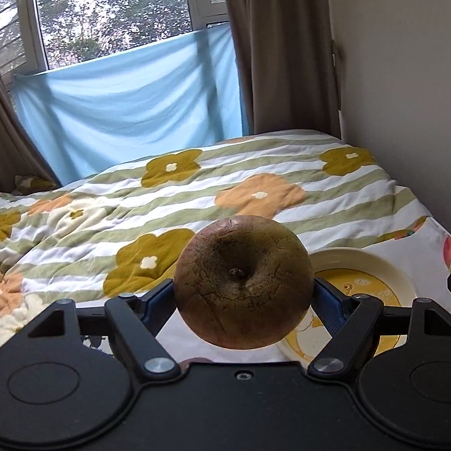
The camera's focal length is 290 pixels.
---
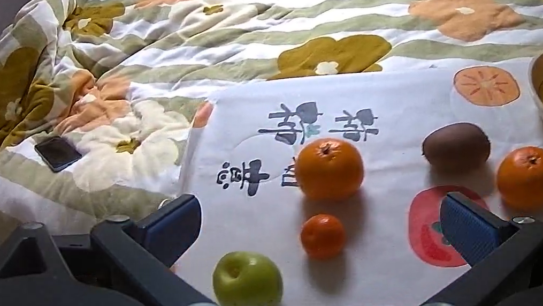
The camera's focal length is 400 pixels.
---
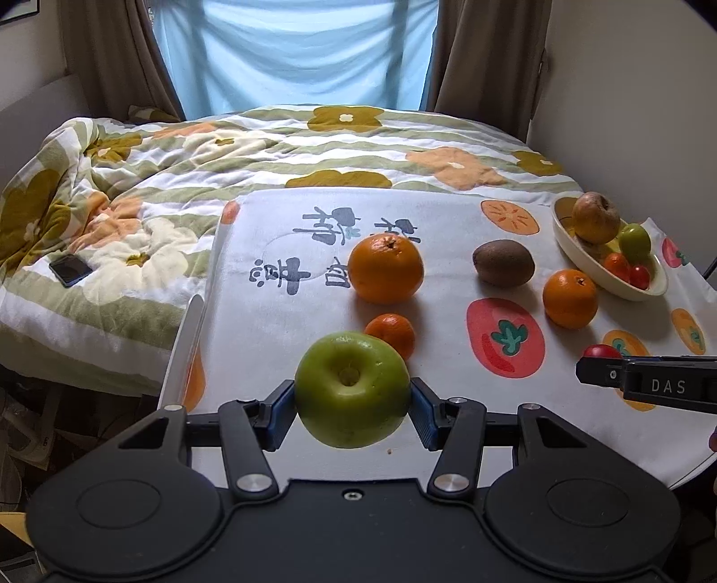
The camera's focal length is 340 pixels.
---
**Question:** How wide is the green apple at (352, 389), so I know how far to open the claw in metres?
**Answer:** 0.046 m

